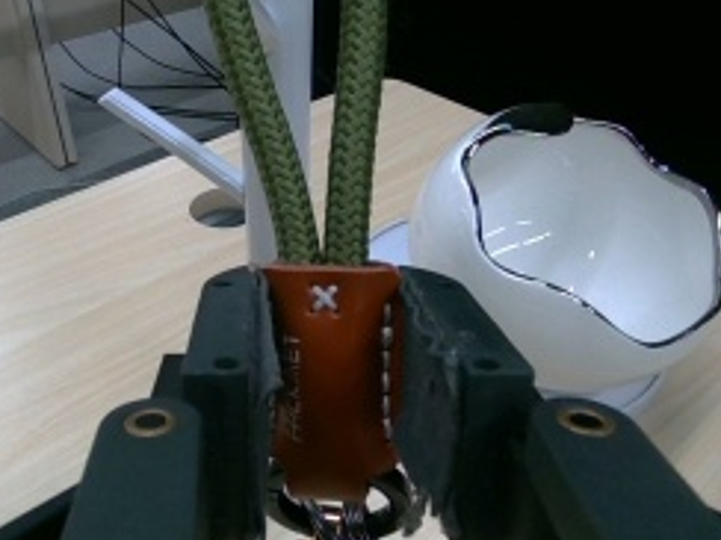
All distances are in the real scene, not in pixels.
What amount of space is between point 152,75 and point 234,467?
200.5 cm

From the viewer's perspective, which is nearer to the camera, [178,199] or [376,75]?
[376,75]

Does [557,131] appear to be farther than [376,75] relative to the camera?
Yes

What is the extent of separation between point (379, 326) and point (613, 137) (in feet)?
0.88

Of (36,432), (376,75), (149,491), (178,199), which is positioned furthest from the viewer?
(178,199)

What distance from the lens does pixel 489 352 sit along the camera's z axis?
75 mm

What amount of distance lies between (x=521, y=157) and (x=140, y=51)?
71.91 inches

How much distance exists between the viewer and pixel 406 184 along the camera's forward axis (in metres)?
0.47

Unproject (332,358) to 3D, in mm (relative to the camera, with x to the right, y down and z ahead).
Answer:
(-4, 12, 89)

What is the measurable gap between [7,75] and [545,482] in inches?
71.51

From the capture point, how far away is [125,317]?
341mm

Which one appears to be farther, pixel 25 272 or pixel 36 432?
pixel 25 272

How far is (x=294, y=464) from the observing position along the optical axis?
0.299 feet

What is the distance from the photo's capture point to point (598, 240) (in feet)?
1.14

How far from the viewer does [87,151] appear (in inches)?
64.10

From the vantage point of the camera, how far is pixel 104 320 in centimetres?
33.7

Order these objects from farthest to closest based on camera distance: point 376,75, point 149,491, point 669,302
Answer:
point 669,302
point 376,75
point 149,491

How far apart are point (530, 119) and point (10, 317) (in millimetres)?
284

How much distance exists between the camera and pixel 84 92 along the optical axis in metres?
1.84

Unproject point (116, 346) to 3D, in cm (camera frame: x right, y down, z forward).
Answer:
(-12.8, 4.0, 32.4)

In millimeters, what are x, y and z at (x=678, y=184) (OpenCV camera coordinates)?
(144, -39, 314)

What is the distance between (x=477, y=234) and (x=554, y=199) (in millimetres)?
104

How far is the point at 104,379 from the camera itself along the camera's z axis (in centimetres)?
30.6
